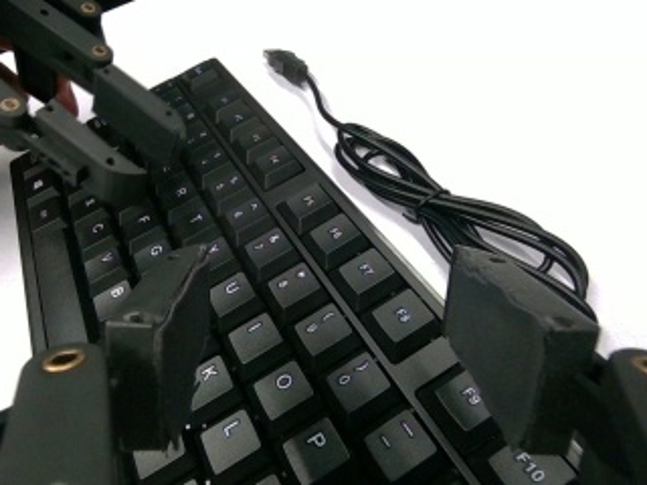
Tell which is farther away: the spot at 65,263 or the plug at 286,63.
the plug at 286,63

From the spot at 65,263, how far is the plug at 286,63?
160 mm

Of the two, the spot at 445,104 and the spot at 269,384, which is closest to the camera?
the spot at 269,384

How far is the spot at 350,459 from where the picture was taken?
111 mm

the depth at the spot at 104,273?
161 mm

